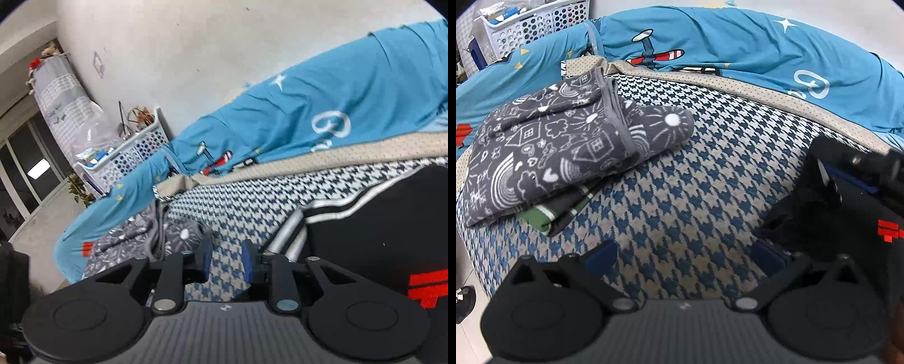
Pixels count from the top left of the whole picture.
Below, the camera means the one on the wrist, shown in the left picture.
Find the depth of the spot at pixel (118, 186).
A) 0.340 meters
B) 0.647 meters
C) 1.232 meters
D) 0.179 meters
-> B) 0.647 meters
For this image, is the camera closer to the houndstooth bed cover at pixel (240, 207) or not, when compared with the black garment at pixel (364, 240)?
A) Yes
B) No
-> B) No
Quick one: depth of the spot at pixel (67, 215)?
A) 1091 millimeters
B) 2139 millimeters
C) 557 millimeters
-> B) 2139 millimeters
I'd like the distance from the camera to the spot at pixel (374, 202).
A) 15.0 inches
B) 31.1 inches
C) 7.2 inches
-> C) 7.2 inches
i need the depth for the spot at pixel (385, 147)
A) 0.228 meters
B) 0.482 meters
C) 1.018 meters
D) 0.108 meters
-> A) 0.228 meters
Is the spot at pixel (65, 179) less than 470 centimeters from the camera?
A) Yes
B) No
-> A) Yes
